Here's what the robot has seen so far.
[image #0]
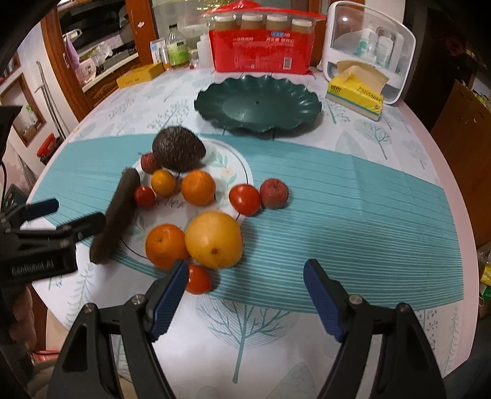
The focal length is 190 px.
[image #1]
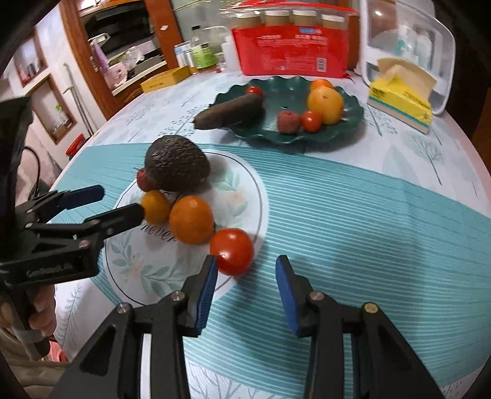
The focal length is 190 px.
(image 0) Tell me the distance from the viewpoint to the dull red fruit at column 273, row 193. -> Roughly 19.3 centimetres
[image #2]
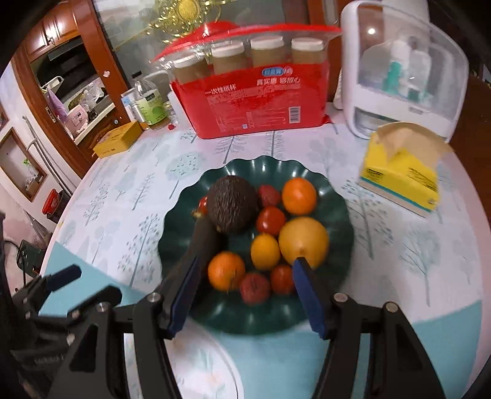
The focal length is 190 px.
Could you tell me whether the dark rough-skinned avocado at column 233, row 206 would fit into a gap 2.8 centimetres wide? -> No
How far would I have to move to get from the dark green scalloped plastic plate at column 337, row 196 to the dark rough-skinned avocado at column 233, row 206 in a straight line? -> Roughly 13.0 centimetres
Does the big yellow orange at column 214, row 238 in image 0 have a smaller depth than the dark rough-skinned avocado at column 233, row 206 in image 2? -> Yes
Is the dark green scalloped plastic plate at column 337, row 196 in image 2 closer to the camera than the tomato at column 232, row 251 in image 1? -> No
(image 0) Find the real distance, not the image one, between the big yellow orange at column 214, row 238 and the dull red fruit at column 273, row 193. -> Roughly 8.1 centimetres
